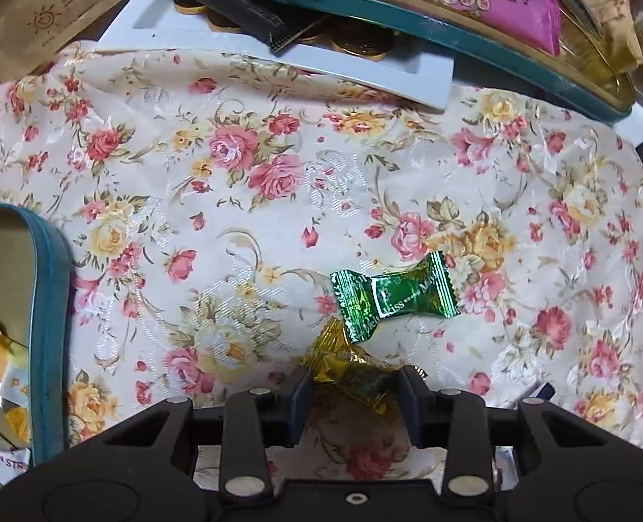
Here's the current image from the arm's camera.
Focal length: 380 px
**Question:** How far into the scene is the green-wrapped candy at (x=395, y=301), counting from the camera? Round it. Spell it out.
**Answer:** Eighteen centimetres.

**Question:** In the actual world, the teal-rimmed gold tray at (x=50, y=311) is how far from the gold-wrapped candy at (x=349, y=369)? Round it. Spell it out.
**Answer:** Fifteen centimetres.

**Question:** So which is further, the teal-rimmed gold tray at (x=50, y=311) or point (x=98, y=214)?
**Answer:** Point (x=98, y=214).

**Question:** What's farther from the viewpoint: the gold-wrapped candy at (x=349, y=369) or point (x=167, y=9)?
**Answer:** Point (x=167, y=9).

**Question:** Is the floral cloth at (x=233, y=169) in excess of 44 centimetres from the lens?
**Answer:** No.

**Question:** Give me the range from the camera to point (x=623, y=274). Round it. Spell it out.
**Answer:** Nineteen centimetres.

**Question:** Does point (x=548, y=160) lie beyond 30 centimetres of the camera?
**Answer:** No.

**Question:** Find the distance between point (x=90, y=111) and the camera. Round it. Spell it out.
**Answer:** Nineteen centimetres.

